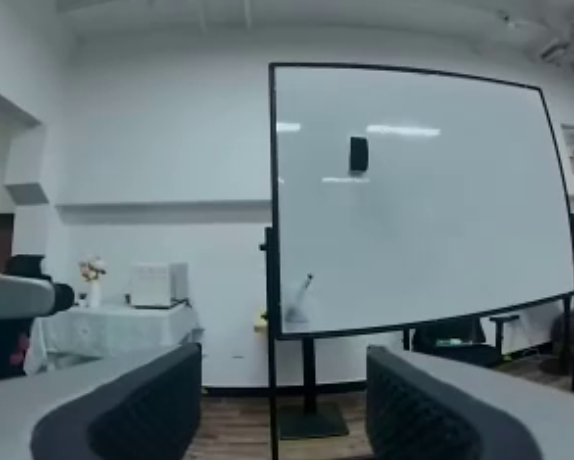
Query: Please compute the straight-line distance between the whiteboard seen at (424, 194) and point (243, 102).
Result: 1.80 m
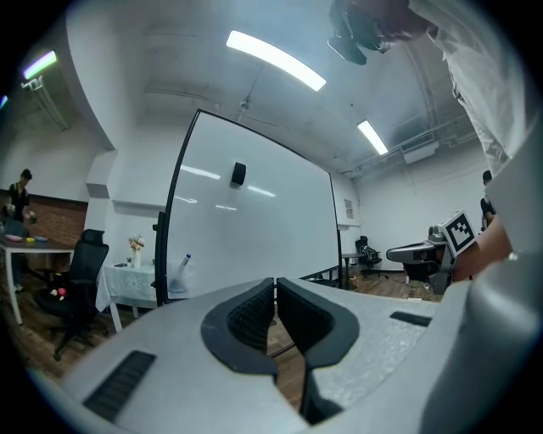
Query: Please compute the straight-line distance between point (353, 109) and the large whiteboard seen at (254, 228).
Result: 2.99 m
